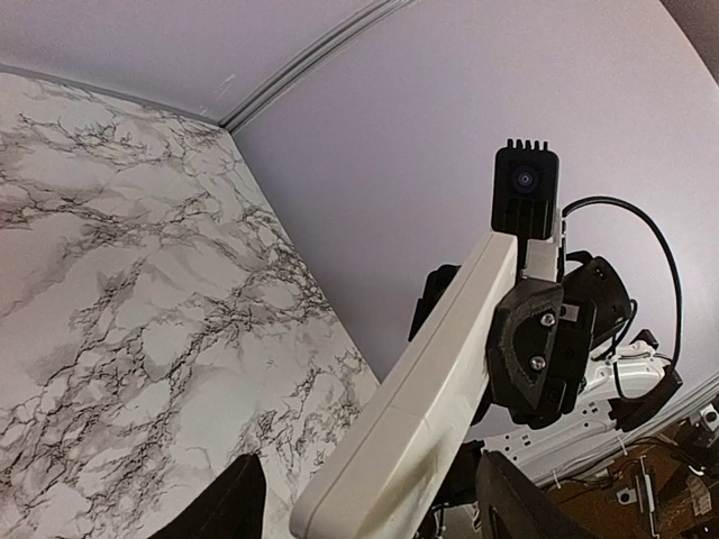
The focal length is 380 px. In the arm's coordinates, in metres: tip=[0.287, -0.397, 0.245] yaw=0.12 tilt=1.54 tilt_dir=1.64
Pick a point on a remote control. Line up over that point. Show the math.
Remote control: pixel (434, 389)
Spot straight below the gripper: (370, 474)
Gap right in the image: about -0.012 m, after correcting for the viewing angle (in raw pixels, the point is right of the landing spot)
Gap up in the image: about 0.008 m
Image right, in the arm's axes = (cos(yaw), sin(yaw)) = (cos(0.12), sin(0.12)) = (0.993, 0.120)
Image up, in the arm's axes = (-sin(yaw), cos(yaw)) = (-0.120, 0.993)
Move = gap right * image right + gap up * image up = -0.012 * (0.993, 0.120) + 0.008 * (-0.120, 0.993) = (-0.013, 0.007) m
New position = tip + move = (0.287, -0.397) + (-0.013, 0.007) = (0.274, -0.390) m
Distance to move = sqrt((-0.013)^2 + 0.007^2) = 0.015 m
Lined up before the move (within 0.02 m)? 0.015 < 0.02, so yes
